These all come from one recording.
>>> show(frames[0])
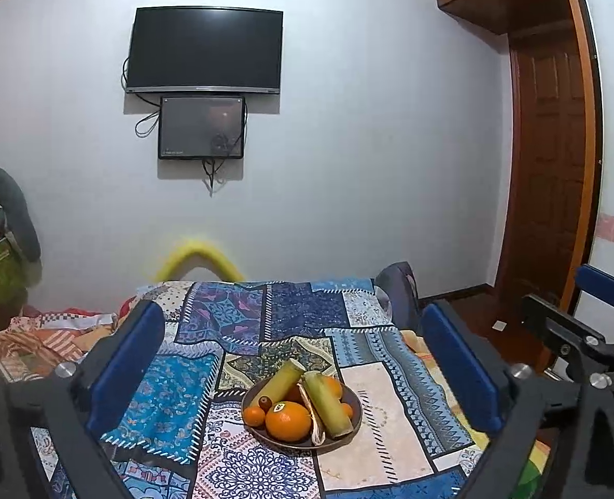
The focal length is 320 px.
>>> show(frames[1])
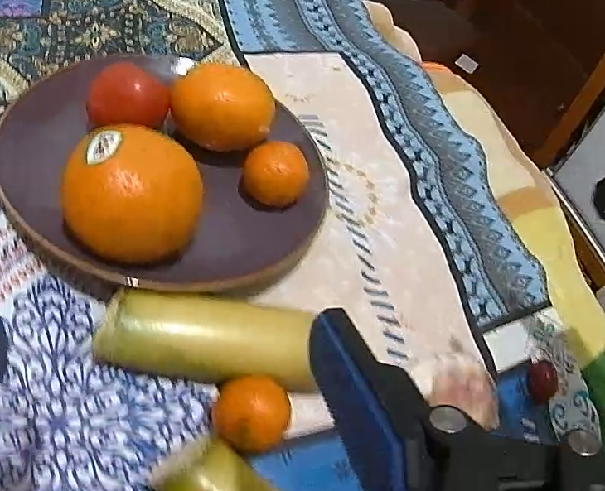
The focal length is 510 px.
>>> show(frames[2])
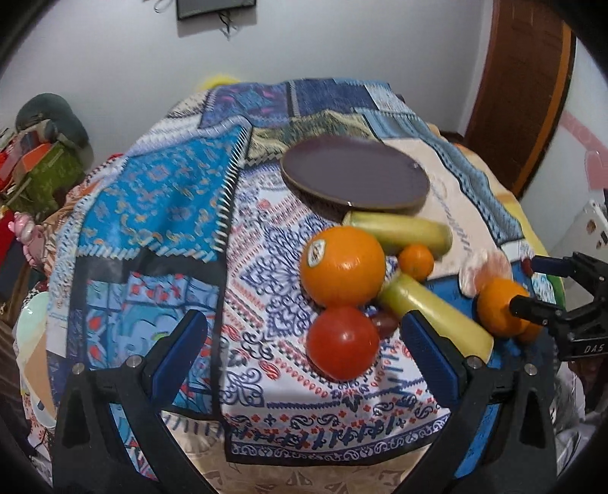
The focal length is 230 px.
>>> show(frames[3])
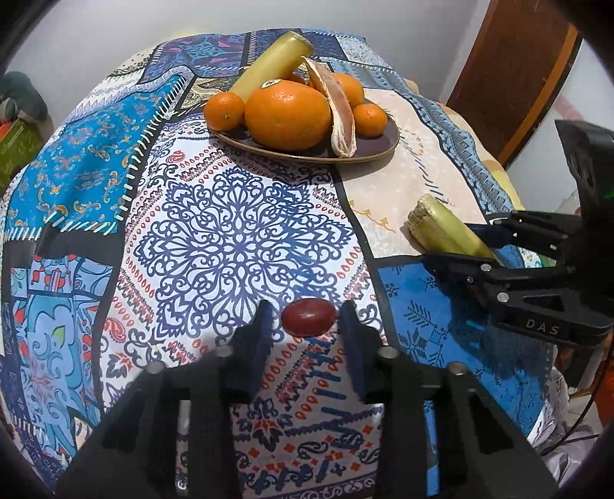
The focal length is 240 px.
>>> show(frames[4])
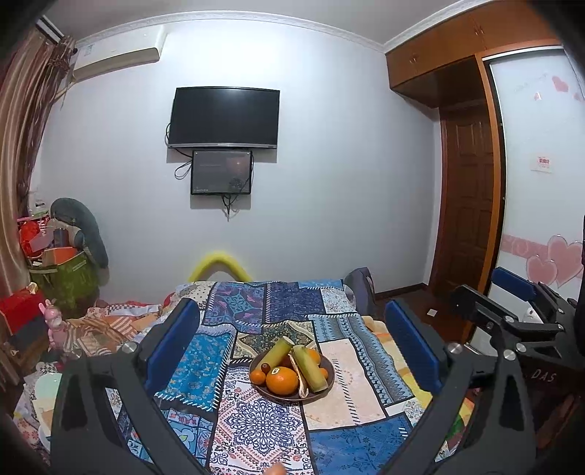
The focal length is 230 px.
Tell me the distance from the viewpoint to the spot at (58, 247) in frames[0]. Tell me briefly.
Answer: It's 1.26 m away.
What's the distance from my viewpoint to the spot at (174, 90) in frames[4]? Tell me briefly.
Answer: 1.16 m or so.
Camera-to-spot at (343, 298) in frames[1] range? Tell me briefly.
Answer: It's 0.29 m away.
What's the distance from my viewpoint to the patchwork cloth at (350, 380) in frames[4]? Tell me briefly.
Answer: The depth is 0.44 m.
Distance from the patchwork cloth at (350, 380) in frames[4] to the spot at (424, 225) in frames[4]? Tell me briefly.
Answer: I'd say 2.05 m.
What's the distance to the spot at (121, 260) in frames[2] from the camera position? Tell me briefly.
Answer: I'd estimate 0.19 m.
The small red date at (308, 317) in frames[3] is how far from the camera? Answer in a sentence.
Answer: The camera is 0.11 m from the small red date at (308, 317) in frames[3].
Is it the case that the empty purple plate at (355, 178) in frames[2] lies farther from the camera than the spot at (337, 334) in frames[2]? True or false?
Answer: true
